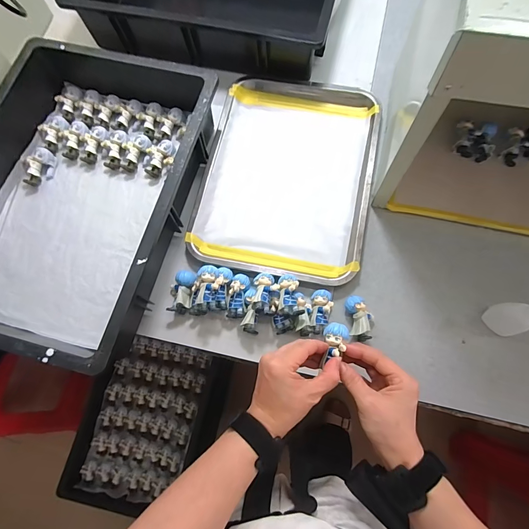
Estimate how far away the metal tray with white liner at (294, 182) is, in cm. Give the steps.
Edge pixels: (297, 84), (269, 273)
Physical size: about 31.3 cm
Apparent size = sqrt((297 - 269)^2 + (273 - 84)^2) = 191 px
Focal length: about 320 px
Depth = focal length * physical size / apparent size = 320 * 31.3 / 191 = 52.4 cm
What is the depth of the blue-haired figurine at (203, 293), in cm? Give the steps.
Edge pixels: (208, 264), (197, 315)
Physical size: about 7.2 cm
Apparent size = sqrt((208 - 197)^2 + (315 - 264)^2) = 52 px
Depth = focal length * physical size / apparent size = 320 * 7.2 / 52 = 44.3 cm
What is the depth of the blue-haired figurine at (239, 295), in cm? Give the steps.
Edge pixels: (241, 273), (234, 318)
Physical size: about 6.6 cm
Apparent size = sqrt((241 - 234)^2 + (318 - 273)^2) = 46 px
Depth = focal length * physical size / apparent size = 320 * 6.6 / 46 = 45.9 cm
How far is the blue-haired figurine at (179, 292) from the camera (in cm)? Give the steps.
Edge pixels: (187, 270), (177, 313)
Physical size: about 6.5 cm
Apparent size = sqrt((187 - 177)^2 + (313 - 270)^2) = 44 px
Depth = focal length * physical size / apparent size = 320 * 6.5 / 44 = 47.3 cm
